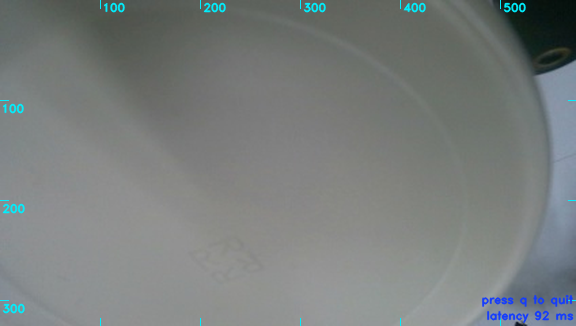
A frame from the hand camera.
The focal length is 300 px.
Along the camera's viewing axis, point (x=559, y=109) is 18 cm out.
